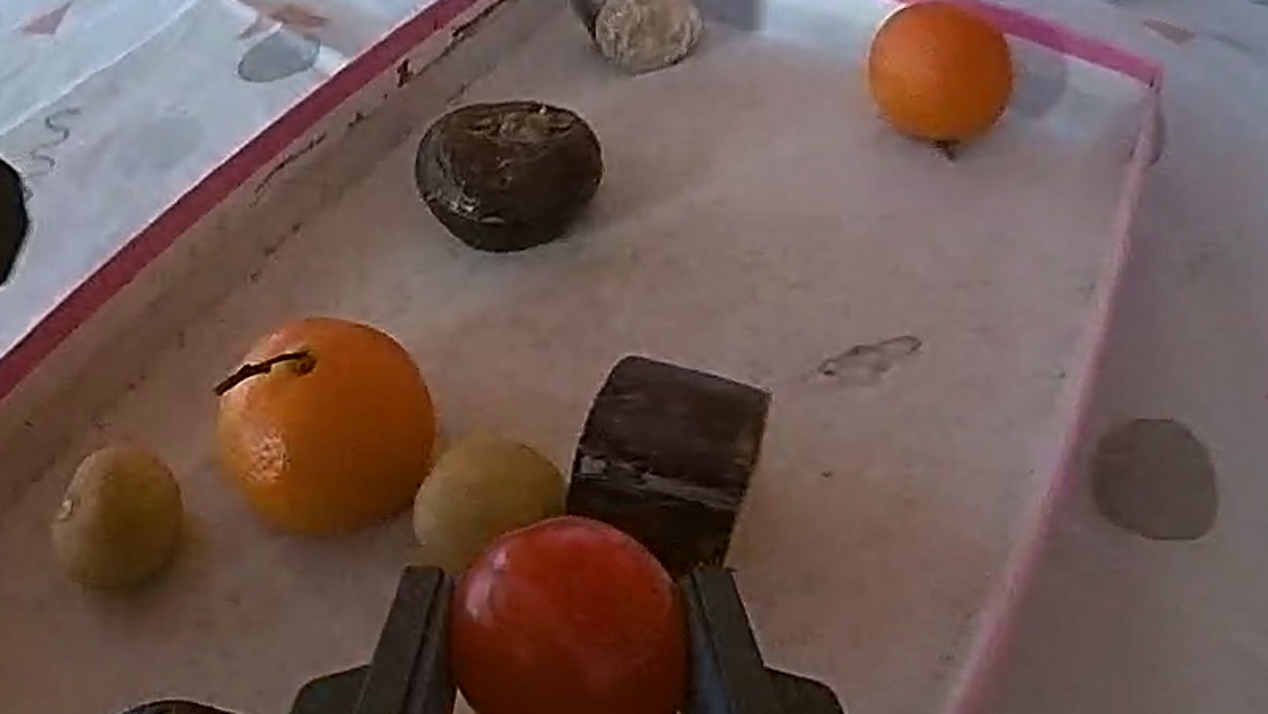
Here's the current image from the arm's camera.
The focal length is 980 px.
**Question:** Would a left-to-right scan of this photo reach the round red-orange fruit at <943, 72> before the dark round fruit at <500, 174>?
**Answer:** No

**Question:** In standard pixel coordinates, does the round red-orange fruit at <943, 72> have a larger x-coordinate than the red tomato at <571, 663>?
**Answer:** Yes

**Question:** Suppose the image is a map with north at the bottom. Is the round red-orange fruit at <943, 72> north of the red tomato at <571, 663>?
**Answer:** No

